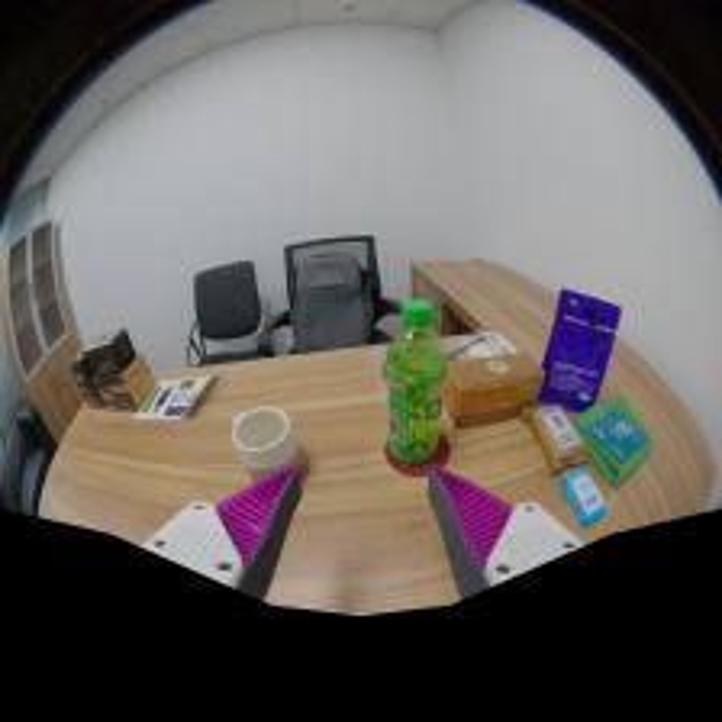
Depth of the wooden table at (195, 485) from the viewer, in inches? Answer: 12.5 in
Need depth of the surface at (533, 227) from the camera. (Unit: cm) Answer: 91.3 cm
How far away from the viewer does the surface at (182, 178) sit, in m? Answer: 1.156 m
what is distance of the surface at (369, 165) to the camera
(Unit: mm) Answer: 1315 mm
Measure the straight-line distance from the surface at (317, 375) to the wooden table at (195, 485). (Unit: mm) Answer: 303 mm
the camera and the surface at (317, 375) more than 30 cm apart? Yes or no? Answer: yes
